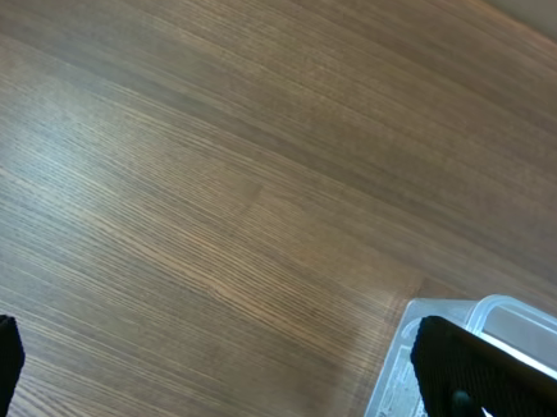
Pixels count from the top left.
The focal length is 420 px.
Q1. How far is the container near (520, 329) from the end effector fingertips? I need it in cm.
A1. 38.9

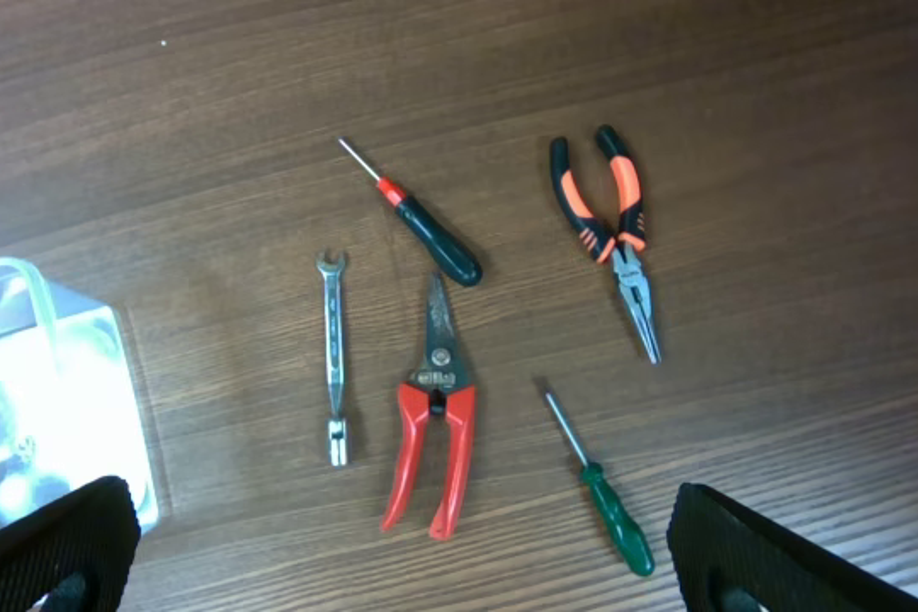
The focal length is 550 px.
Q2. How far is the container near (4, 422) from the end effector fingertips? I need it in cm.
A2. 41.1

